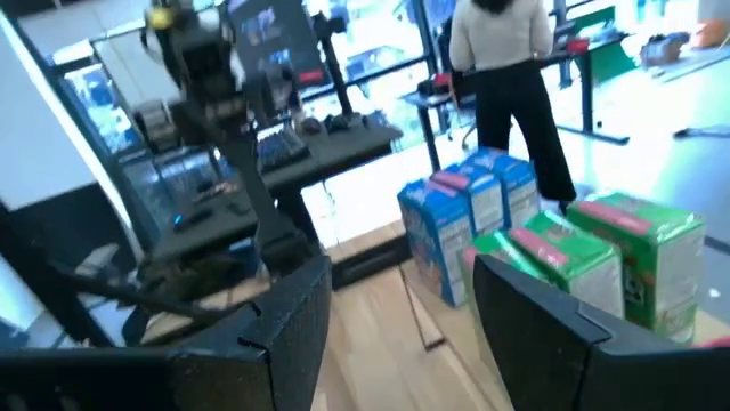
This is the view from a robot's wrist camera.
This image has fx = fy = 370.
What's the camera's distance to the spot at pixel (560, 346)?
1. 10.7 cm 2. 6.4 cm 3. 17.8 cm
2

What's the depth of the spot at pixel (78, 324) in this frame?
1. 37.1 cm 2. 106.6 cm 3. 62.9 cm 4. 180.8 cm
3

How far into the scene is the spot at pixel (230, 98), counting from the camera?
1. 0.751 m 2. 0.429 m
2

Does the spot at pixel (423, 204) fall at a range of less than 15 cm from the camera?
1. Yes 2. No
2

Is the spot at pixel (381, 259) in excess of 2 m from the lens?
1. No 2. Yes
1

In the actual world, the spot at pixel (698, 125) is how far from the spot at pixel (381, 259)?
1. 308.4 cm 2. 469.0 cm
1

